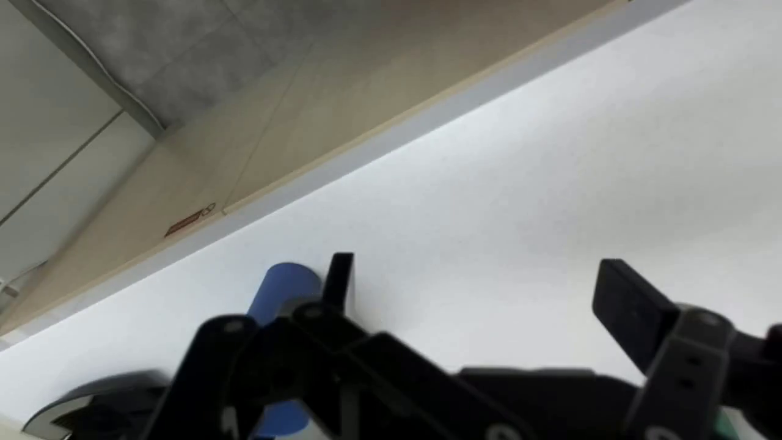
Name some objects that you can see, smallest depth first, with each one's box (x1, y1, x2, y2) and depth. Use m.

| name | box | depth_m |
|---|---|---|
| blue cylinder | [247, 263, 321, 438] | 0.446 |
| black plastic object | [22, 372, 167, 440] | 0.617 |

